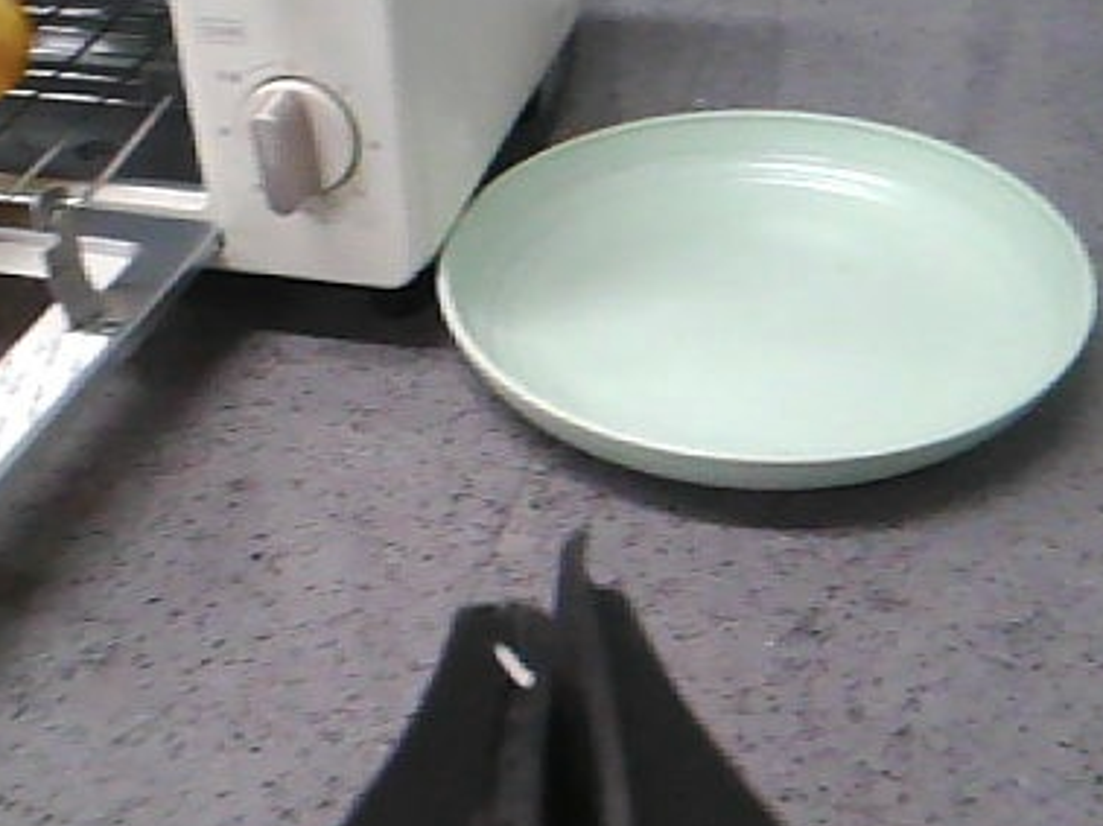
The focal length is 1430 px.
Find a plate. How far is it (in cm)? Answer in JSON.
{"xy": [725, 299], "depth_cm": 46.7}
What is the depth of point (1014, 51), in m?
0.618
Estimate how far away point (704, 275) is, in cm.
47.8
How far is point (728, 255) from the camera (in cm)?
48.7
